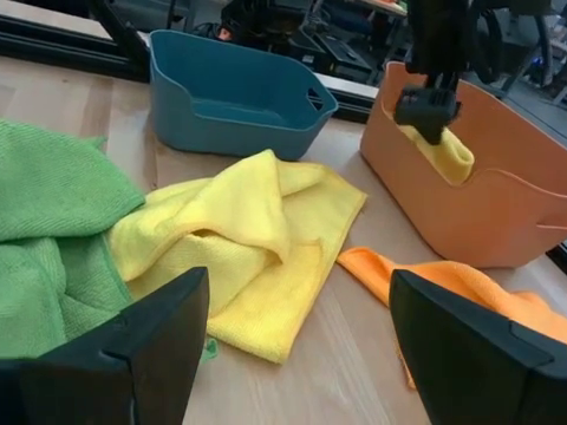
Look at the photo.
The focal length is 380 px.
quick check: the orange towel at x=456, y=276 left or right of the tool tip

Right

For alignment with the yellow towel at x=254, y=223, would you move the gripper left or right?

Left

Along the gripper's pointing direction, would the yellow towel at x=254, y=223 lie beyond a 10 cm advance? Answer yes or no.

Yes

I need the approach-axis distance from the fingertips to the orange towel at x=456, y=276. [cm]

19.3 cm

How close are the fingertips to the cloth at x=10, y=194, distance-wise (cm)?

20.4 cm

